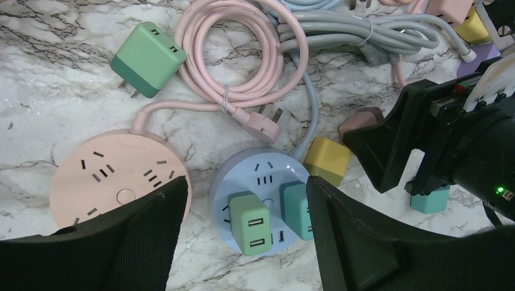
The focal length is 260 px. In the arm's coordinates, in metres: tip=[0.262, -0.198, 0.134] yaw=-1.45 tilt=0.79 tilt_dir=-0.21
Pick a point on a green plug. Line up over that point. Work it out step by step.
Green plug: at (149, 59)
Where the gripper would land: (214, 151)
Error right in the picture ≈ -0.054 m
Error up in the picture ≈ 0.080 m
Picture right, in the arm's axes = (cos(yaw), sin(yaw)) = (cos(-1.45), sin(-1.45)) = (0.121, -0.993)
Picture up, in the arm's axes = (-sin(yaw), cos(yaw)) = (0.993, 0.121)
Move = error right · picture right + error up · picture up = -0.054 · (0.121, -0.993) + 0.080 · (0.993, 0.121) = (0.073, 0.063) m
Goal = tip + move = (0.262, -0.198) + (0.073, 0.063) = (0.335, -0.135) m
Length of the move = √(0.073² + 0.063²) = 0.096 m
Lined up before the move (within 0.02 m)? 0.096 ≥ 0.02, so no
